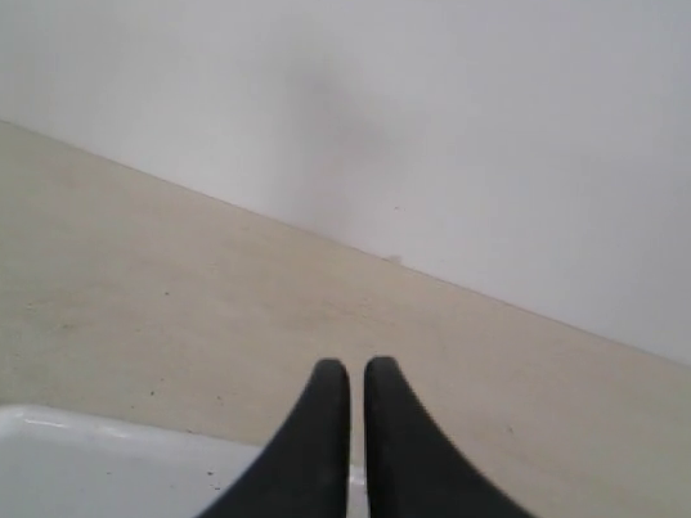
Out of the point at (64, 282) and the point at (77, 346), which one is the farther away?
point at (64, 282)

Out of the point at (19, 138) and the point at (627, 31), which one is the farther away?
point at (19, 138)

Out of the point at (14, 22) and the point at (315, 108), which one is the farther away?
point at (14, 22)

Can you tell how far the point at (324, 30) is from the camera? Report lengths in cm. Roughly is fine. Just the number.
68

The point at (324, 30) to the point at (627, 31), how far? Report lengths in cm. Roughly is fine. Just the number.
30

